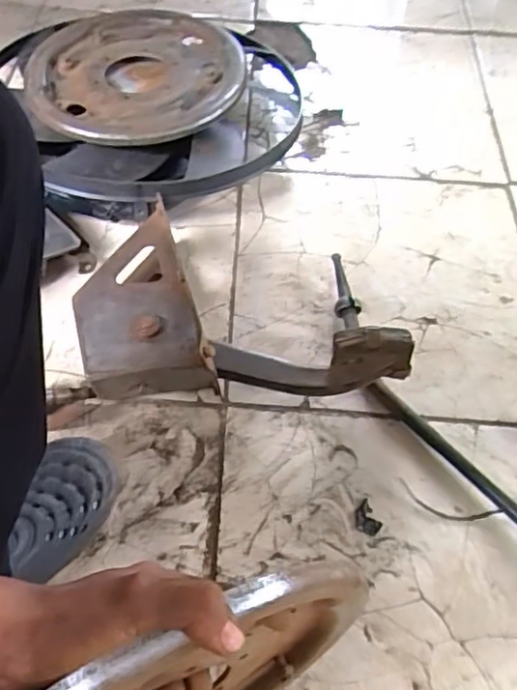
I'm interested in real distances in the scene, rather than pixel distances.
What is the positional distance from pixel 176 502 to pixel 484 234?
1.726 ft

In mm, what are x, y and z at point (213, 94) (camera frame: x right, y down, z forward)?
(-57, -314, 763)

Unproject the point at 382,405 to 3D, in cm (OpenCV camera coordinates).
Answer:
(13.9, 6.8, 70.0)

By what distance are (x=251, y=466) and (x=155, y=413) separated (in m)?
0.126

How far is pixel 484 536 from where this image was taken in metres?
0.627

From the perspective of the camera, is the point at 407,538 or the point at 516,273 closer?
the point at 407,538

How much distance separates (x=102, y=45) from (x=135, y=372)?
499mm

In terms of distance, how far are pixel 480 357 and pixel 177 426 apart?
363 millimetres

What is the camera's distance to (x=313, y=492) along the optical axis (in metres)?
0.647

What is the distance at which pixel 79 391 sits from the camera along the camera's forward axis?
0.686 meters

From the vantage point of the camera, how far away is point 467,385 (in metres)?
0.713

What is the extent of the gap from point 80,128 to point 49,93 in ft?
0.263

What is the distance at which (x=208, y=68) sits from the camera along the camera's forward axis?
79.7cm

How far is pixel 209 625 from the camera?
0.285 meters

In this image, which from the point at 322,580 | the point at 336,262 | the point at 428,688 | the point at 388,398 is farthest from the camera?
the point at 336,262

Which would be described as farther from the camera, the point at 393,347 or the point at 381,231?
the point at 381,231

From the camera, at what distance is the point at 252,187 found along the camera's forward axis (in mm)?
868

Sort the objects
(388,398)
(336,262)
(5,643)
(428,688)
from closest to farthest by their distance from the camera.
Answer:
(5,643)
(428,688)
(388,398)
(336,262)

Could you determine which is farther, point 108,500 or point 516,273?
point 516,273

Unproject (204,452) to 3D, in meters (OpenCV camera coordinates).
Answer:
(-0.059, 0.118, 0.669)

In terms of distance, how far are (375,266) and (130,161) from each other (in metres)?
0.339

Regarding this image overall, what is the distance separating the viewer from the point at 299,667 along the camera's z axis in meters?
0.478

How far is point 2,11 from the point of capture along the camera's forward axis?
105.7 cm
